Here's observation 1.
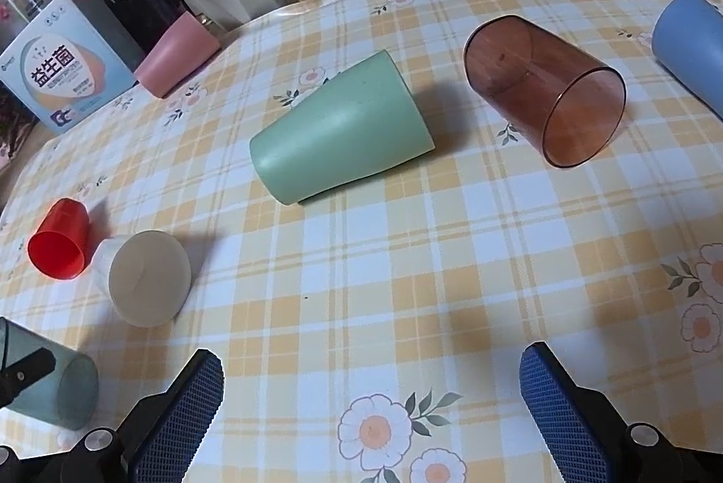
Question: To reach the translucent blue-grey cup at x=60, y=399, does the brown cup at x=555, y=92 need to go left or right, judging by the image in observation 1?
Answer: left

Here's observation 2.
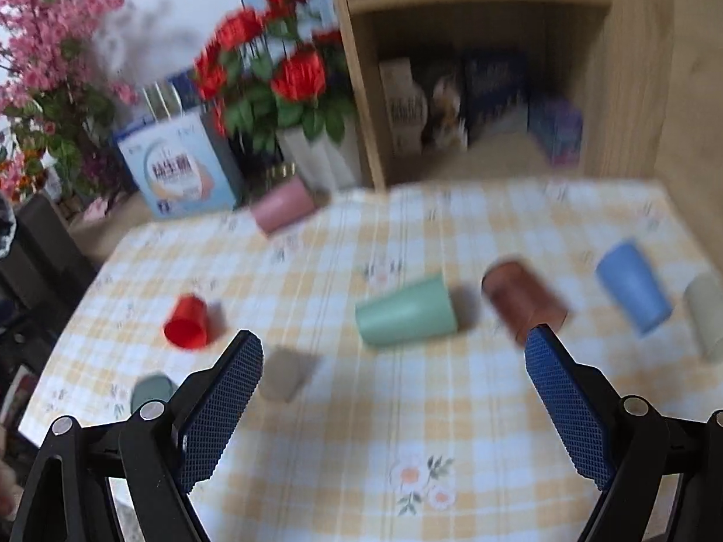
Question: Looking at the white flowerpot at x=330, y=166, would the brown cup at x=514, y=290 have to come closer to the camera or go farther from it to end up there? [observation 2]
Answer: farther

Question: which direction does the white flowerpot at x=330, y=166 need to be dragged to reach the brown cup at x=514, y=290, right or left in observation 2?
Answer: right

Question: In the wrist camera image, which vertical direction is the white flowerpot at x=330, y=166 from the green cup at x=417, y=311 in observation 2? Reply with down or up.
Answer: up

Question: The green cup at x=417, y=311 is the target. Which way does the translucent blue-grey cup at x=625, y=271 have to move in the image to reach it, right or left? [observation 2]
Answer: left

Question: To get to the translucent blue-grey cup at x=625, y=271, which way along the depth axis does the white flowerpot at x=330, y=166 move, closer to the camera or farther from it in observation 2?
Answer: closer

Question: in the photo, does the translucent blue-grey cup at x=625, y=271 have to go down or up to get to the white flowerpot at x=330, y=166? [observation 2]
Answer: up

